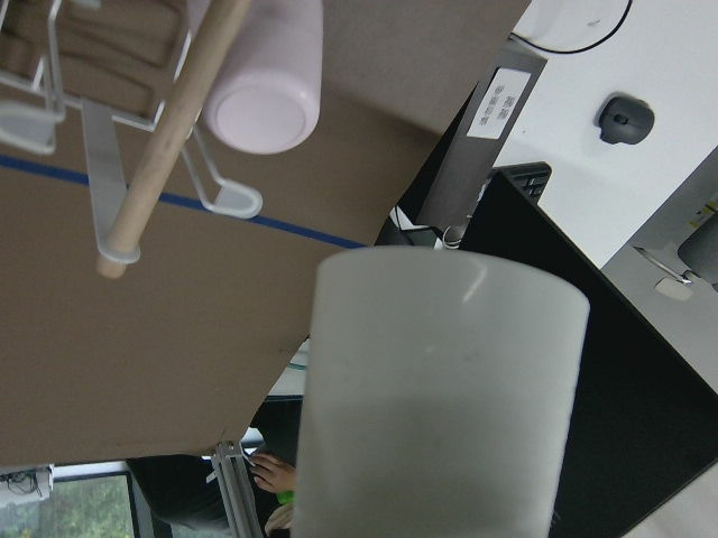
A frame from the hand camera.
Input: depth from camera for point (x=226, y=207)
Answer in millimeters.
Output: approx. 277 millimeters
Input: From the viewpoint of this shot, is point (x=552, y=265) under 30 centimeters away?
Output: no
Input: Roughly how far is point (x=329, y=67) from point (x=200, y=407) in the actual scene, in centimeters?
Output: approx. 44.8 centimeters
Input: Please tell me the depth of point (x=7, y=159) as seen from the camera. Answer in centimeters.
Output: approx. 36.7 centimeters
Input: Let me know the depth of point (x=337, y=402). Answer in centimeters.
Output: approx. 11.3 centimeters
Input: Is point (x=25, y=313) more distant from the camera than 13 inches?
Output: yes
